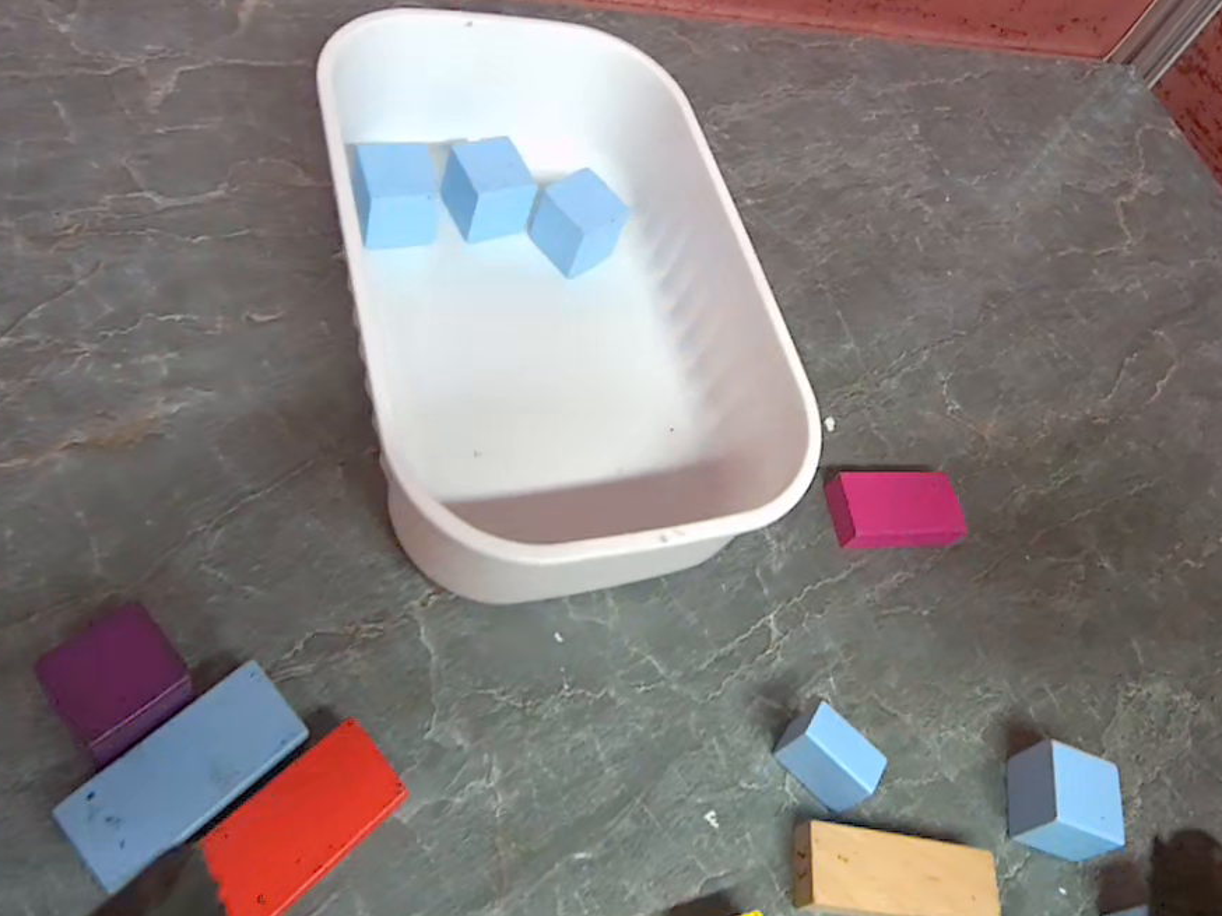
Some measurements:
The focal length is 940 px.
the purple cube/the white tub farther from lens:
The white tub.
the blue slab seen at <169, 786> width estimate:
0.030 m.
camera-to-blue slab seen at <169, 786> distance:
0.267 m.
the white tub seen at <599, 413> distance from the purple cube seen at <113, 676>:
0.199 m.
